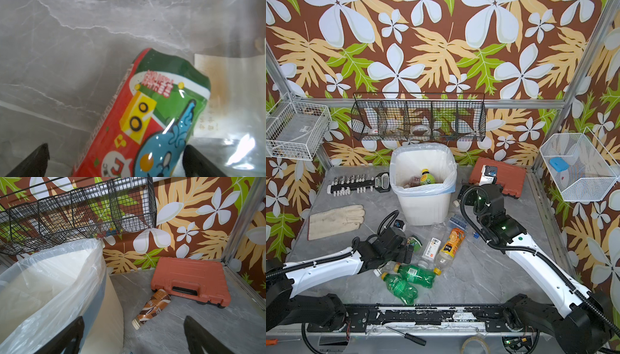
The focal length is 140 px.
> Determine, in the wrist camera frame, whether the TCP must shift up or down to point straight at the red-labelled bottle near (142, 124).
Up.
> What's the sideways correction so the jaws line up with the red-labelled bottle near (142, 124)?
0.7in to the right.
